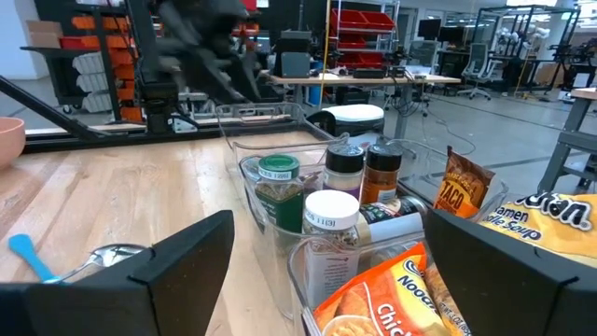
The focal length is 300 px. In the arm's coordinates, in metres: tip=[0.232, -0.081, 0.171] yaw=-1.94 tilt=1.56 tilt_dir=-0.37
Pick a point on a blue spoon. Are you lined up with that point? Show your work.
Blue spoon: pixel (20, 242)
Going straight down, the gripper lands: below the image
Gap right in the image ≈ -0.341 m
Gap up in the image ≈ 0.203 m
Image right, in the arm's axes = (cos(yaw), sin(yaw)) = (cos(-1.94), sin(-1.94)) = (-0.361, -0.933)
Image up, in the arm's axes = (-sin(yaw), cos(yaw)) = (0.933, -0.361)
Move = gap right × image right + gap up × image up = -0.341 × (-0.361, -0.933) + 0.203 × (0.933, -0.361) = (0.312, 0.245) m
Goal = tip + move = (0.232, -0.081) + (0.312, 0.245) = (0.544, 0.164) m
Distance to move = √(0.312² + 0.245²) = 0.397 m
Lined up (within 0.02 m)? 0.397 ≥ 0.02, so no
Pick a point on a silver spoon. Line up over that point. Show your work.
Silver spoon: pixel (113, 253)
Going straight down, the gripper lands: below the image
Gap right in the image ≈ -0.221 m
Gap up in the image ≈ 0.187 m
Image right, in the arm's axes = (cos(yaw), sin(yaw)) = (cos(-1.94), sin(-1.94)) = (-0.361, -0.933)
Image up, in the arm's axes = (-sin(yaw), cos(yaw)) = (0.933, -0.361)
Move = gap right × image right + gap up × image up = -0.221 × (-0.361, -0.933) + 0.187 × (0.933, -0.361) = (0.254, 0.139) m
Goal = tip + move = (0.232, -0.081) + (0.254, 0.139) = (0.486, 0.058) m
Distance to move = √(0.254² + 0.139²) = 0.290 m
Lined up already (within 0.02 m)? 0.290 ≥ 0.02, so no
